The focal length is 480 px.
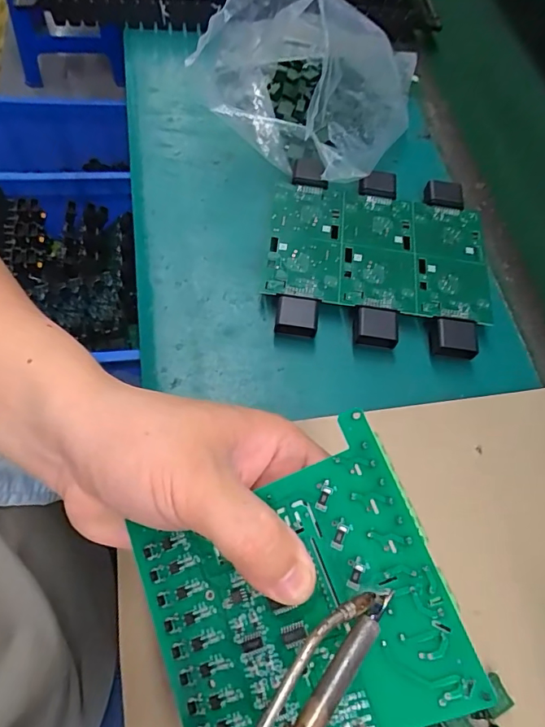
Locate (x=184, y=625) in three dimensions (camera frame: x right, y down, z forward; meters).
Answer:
(-0.037, 0.109, 0.198)

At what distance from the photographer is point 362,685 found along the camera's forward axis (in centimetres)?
17.3

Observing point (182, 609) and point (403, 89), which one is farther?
point (403, 89)

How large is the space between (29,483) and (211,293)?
0.184m

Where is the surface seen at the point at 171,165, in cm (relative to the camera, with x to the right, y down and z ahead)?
(-9.3, -18.2, 43.7)

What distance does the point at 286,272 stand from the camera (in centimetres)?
36.9

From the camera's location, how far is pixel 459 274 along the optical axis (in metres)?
0.382

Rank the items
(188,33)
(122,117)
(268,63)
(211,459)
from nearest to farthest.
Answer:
(211,459) → (268,63) → (188,33) → (122,117)

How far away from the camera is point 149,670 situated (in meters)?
0.272

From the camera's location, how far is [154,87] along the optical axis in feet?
1.572

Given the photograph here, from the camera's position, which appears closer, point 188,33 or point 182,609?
point 182,609

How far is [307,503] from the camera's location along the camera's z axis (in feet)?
0.631

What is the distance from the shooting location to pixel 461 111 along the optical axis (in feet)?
2.228

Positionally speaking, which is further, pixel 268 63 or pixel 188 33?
pixel 188 33

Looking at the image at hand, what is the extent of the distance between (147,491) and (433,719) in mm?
127

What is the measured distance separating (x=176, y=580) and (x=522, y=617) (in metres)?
0.230

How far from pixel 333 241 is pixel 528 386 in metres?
0.187

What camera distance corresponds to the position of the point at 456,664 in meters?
0.164

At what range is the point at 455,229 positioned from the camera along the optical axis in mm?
402

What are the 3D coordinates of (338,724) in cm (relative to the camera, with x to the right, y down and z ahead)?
(2.4, 13.1, 17.2)

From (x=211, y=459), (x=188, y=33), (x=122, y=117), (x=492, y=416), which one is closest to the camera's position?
(x=211, y=459)

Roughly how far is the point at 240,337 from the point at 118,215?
74.3 cm

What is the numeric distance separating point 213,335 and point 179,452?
184 mm
